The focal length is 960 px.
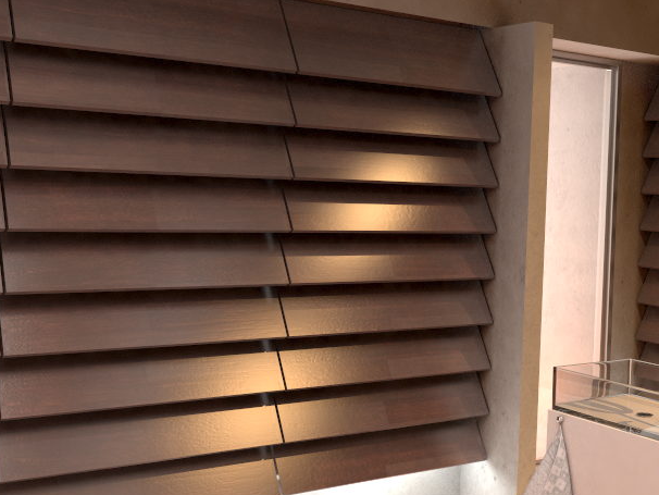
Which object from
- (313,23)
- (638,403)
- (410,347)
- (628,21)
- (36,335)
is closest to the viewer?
(638,403)

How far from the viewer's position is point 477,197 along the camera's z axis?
4009 mm

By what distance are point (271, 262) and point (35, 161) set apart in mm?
907

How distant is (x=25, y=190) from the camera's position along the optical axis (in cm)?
300

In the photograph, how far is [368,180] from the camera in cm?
361

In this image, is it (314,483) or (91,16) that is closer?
(91,16)

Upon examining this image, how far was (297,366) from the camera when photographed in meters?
3.55

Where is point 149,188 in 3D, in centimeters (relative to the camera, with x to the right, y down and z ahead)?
(-60, -20, 323)

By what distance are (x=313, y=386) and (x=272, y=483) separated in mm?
368

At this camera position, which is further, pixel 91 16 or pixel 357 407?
pixel 357 407

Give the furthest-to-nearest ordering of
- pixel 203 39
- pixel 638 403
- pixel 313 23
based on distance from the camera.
pixel 313 23
pixel 203 39
pixel 638 403

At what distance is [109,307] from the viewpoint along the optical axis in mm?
3183

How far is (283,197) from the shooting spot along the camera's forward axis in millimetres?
3512

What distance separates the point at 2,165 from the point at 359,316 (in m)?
1.42

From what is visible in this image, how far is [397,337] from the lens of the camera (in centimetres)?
384

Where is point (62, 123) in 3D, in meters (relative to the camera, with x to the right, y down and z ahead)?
(-0.84, -0.39, 3.06)

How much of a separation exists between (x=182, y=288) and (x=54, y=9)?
3.23 feet

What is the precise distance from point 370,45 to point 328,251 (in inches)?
31.9

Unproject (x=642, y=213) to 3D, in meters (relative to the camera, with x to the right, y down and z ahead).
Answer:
(1.63, -0.17, 4.96)

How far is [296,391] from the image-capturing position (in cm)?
362

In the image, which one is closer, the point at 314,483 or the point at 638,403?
the point at 638,403

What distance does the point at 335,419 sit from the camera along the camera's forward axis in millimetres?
3647

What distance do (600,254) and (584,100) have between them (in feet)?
2.57
